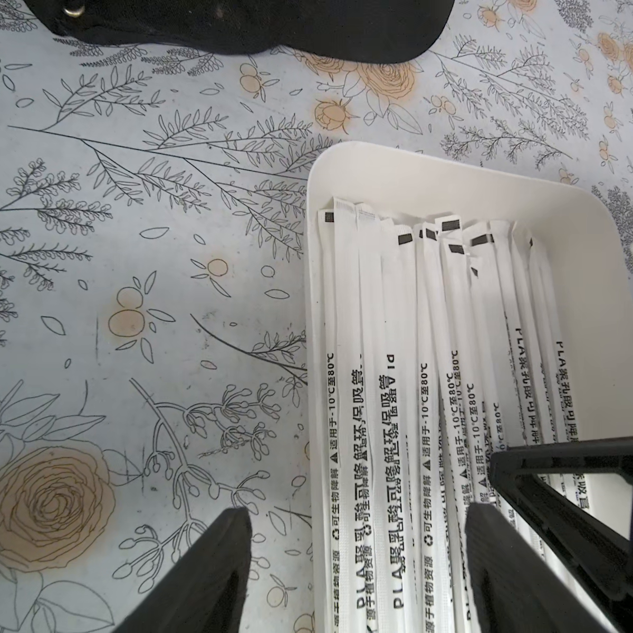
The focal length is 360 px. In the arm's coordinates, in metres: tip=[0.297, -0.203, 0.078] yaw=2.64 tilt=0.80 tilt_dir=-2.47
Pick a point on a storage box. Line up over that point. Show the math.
Storage box: pixel (411, 185)
Where the gripper would land: (295, 480)
Gap right in the picture ≈ 0.048 m
Gap up in the picture ≈ 0.129 m
Picture right, in the arm's axes = (cos(yaw), sin(yaw)) = (cos(2.64), sin(2.64)) = (-0.877, 0.481)
Picture up, in the arm's axes = (-sin(yaw), cos(yaw)) = (-0.481, -0.877)
Move = gap right × picture right + gap up × picture up = 0.048 × (-0.877, 0.481) + 0.129 × (-0.481, -0.877) = (-0.104, -0.090) m
Goal = tip + move = (0.297, -0.203) + (-0.104, -0.090) = (0.193, -0.293) m
Distance to move = √((-0.104)² + (-0.090)²) = 0.138 m
Lined up already (within 0.02 m)? 0.138 ≥ 0.02, so no
